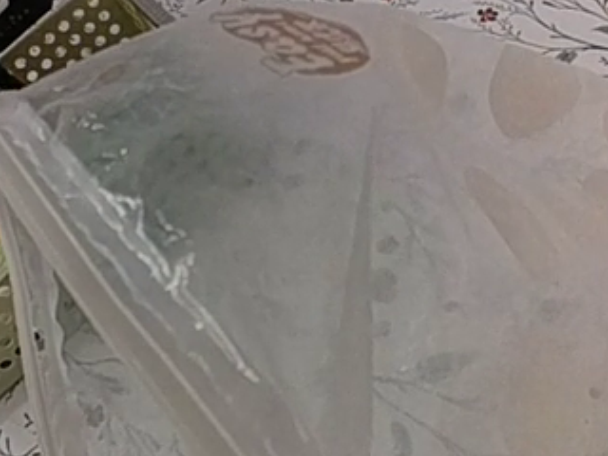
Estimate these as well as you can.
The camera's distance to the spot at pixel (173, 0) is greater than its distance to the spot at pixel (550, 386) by 27.5 centimeters.
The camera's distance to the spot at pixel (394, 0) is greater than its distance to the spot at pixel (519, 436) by 17.9 centimeters.
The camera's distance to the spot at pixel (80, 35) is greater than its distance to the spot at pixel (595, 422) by 22.1 centimeters.
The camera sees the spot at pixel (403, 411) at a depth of 28.4 centimeters.
